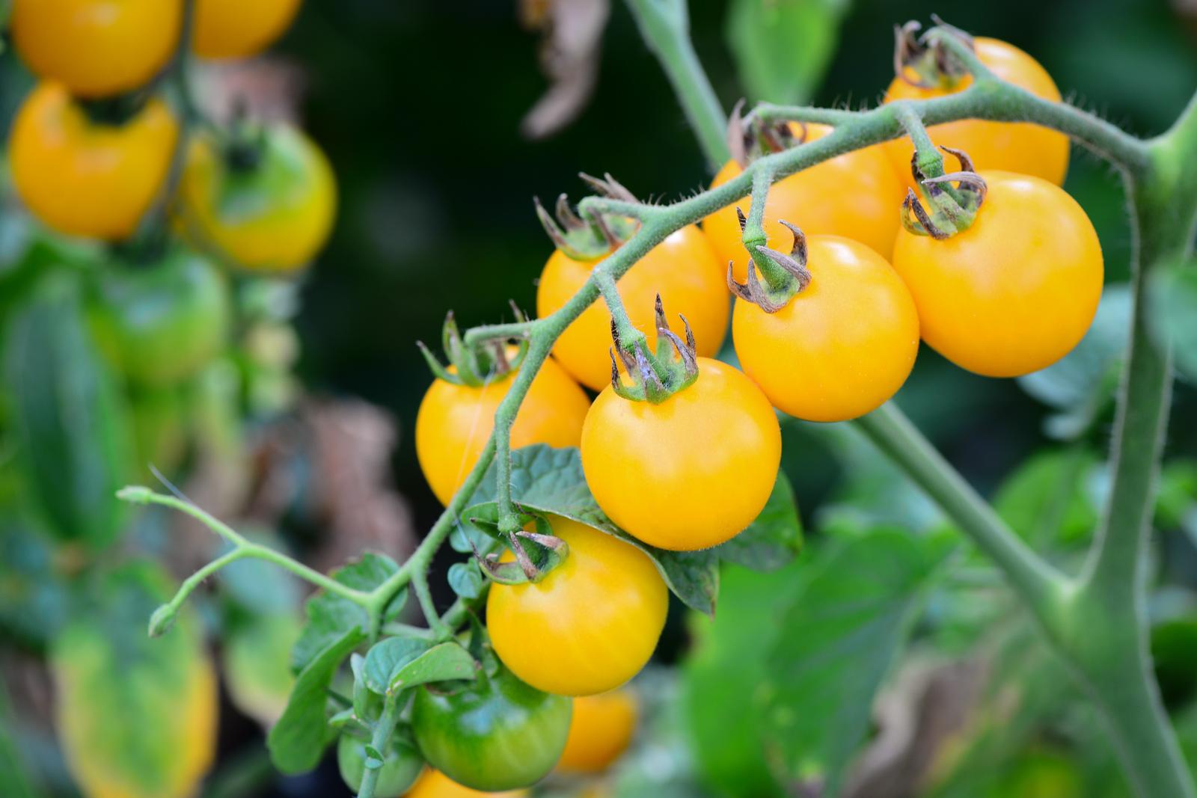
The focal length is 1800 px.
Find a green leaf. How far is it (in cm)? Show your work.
Pixel: (577, 504)
Edges: (491, 468), (718, 590)
Size in the image = √((718 − 491)² + (590 − 468)²) = 258 px
Physical size ≈ 3.8 cm
Distance = focal length × physical size ÷ size in the image = 1800 × 3.8 ÷ 258 = 26.5 cm
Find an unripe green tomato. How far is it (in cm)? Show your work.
Pixel: (491, 731)
Edges: (412, 728), (568, 735)
Size in the image = √((568 − 412)² + (735 − 728)²) = 156 px
Physical size ≈ 2.3 cm
Distance = focal length × physical size ÷ size in the image = 1800 × 2.3 ÷ 156 = 26.5 cm
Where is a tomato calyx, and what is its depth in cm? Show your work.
Pixel: (474, 357)
Edges: (424, 359), (527, 351)
Size in the image = √((527 − 424)² + (359 − 351)²) = 103 px
Physical size ≈ 1.6 cm
Distance = focal length × physical size ÷ size in the image = 1800 × 1.6 ÷ 103 = 28.0 cm
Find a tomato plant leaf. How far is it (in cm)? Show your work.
Pixel: (309, 708)
Edges: (283, 772), (351, 627)
Size in the image = √((351 − 283)² + (772 − 627)²) = 160 px
Physical size ≈ 2.5 cm
Distance = focal length × physical size ÷ size in the image = 1800 × 2.5 ÷ 160 = 28.1 cm
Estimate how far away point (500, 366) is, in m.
0.277
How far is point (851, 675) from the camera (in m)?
0.368
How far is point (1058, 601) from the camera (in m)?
0.330
